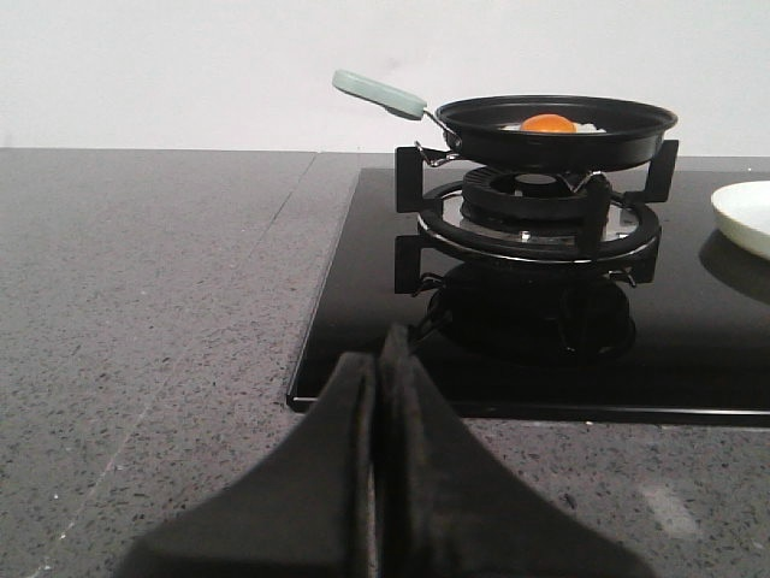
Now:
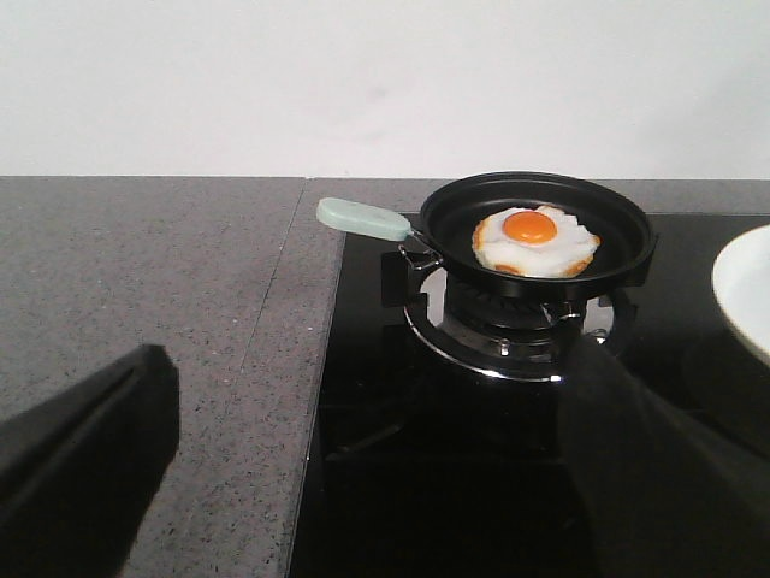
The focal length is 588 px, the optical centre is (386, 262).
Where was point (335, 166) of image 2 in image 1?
[347, 141]
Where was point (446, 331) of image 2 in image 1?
[464, 228]
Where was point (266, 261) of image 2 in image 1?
[276, 198]
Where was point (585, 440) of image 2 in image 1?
on the gripper
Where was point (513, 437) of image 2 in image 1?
[538, 300]
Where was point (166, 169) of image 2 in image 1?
[180, 142]
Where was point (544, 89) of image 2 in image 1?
[553, 60]
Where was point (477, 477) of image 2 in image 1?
[501, 325]
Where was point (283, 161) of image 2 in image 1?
[295, 135]
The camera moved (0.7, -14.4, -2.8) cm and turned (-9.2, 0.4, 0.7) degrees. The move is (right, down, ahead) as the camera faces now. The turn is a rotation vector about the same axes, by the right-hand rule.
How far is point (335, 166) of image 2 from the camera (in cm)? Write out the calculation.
Match in image 1: (347, 141)
Lens distortion: small
With the camera's turn undone = (347, 141) rotated by (9.2, -0.4, -0.7) degrees = (339, 39)
Parallax in y = 39 - 166 = -127 px
Pixels from centre = 39 - 262 = -223 px
Depth = (focal length * move down - pixels from centre * move ahead) / parallax = (588 * (-14.4) - (-223) * (-2.8)) / (-127) = (-8467.2 - 624.4) / (-127) = -9091.6 / (-127) = 71.6 cm
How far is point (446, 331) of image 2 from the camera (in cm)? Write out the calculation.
Match in image 1: (464, 228)
Lens distortion: small
With the camera's turn undone = (464, 228) rotated by (9.2, -0.4, -0.7) degrees = (461, 131)
Parallax in y = 131 - 331 = -200 px
Pixels from centre = 131 - 262 = -131 px
Depth = (focal length * move down - pixels from centre * move ahead) / parallax = (588 * (-14.4) - (-131) * (-2.8)) / (-200) = (-8467.2 - 366.8) / (-200) = -8834 / (-200) = 44.2 cm
